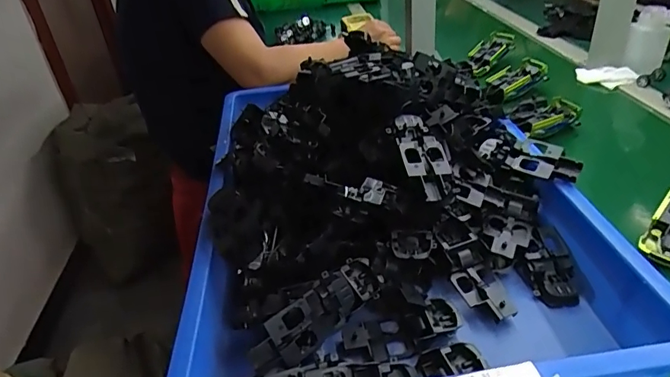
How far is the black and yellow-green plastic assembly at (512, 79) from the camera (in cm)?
83.2
